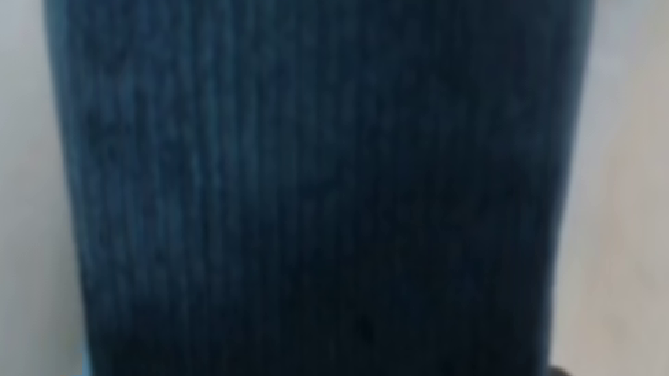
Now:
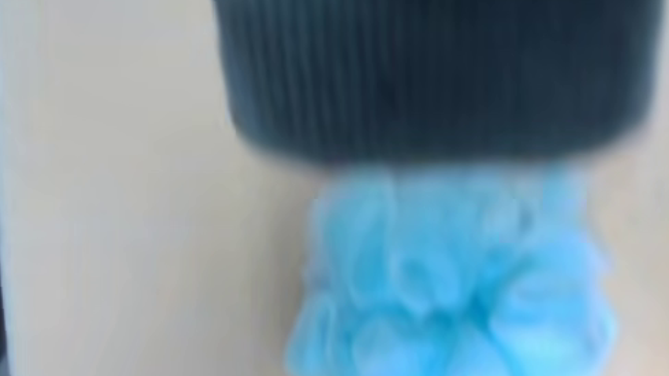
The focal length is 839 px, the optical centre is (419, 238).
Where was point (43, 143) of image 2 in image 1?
out of view
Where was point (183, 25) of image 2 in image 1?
out of view
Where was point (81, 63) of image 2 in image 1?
out of view
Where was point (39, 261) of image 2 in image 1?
out of view
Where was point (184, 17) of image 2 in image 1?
out of view
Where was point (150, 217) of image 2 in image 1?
out of view
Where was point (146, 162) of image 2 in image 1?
out of view
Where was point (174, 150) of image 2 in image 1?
out of view
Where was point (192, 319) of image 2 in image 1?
out of view
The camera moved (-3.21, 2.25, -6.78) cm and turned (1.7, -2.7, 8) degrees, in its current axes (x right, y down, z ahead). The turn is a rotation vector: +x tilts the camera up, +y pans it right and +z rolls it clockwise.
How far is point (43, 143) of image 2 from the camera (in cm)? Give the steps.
Same point in image 1: out of view, so can't triangulate
Estimated depth ~ 36.8 cm
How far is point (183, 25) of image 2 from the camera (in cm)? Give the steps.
Same point in image 1: out of view, so can't triangulate
Estimated depth ~ 38.0 cm
